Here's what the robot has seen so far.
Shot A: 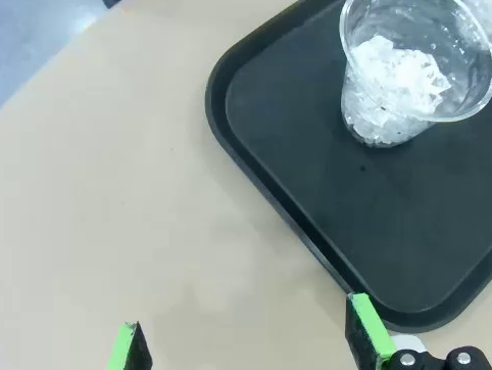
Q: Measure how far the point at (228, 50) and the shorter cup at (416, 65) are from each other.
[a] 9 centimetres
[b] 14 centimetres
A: b
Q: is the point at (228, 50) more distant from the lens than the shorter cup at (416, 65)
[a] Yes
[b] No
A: a
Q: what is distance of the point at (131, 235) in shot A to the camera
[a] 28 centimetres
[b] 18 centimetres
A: a
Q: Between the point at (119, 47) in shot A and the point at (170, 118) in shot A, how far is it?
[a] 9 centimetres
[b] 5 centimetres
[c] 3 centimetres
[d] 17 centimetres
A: a
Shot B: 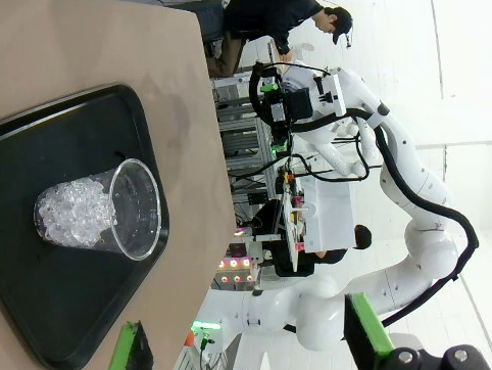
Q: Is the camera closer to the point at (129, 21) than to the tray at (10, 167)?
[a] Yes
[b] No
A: b
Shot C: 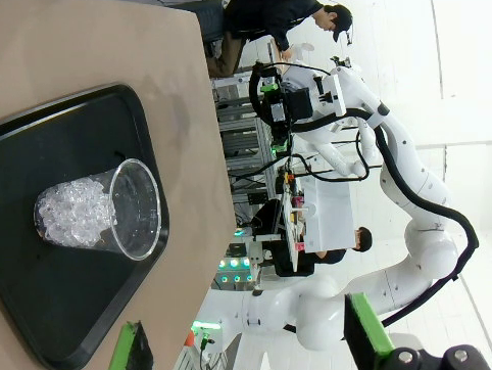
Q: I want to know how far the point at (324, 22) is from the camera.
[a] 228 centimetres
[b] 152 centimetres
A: a
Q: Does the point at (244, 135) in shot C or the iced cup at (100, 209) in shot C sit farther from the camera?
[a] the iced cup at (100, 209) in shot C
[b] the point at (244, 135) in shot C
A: b
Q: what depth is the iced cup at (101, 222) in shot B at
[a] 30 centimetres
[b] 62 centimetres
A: a
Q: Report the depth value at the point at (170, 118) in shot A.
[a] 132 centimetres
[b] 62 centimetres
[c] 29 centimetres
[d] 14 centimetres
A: c
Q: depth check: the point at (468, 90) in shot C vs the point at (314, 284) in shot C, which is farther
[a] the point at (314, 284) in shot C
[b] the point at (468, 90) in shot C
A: b
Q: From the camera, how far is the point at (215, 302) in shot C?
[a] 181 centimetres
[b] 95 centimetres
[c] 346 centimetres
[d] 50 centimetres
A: b
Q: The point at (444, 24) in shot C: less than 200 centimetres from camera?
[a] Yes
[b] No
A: b
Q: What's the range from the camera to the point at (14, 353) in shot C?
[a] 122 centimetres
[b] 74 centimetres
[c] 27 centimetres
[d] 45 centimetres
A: c
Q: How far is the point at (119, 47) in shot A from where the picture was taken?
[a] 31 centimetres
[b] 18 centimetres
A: a
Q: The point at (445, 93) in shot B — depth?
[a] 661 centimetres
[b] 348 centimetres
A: b
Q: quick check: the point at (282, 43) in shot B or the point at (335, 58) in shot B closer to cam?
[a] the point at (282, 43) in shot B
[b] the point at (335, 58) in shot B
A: a
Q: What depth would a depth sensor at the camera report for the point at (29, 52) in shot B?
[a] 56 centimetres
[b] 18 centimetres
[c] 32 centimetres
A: c
